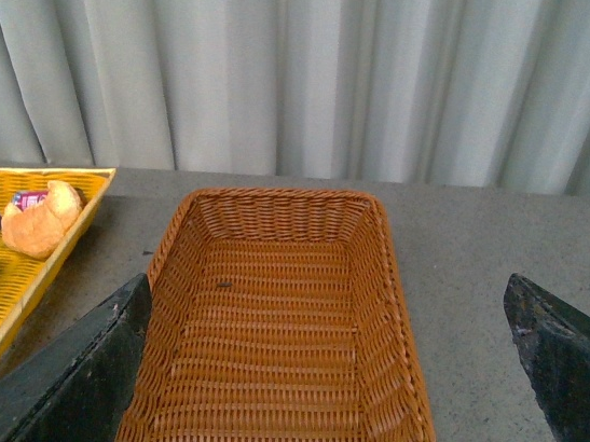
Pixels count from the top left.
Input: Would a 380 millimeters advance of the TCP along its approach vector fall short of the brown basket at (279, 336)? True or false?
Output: false
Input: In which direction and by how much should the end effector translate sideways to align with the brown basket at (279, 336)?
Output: Roughly 13 millimeters left.
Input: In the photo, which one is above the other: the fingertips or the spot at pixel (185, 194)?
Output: The spot at pixel (185, 194) appears above the fingertips in the photo.
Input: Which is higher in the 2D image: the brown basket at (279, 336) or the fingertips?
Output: The fingertips are higher in the 2D image.
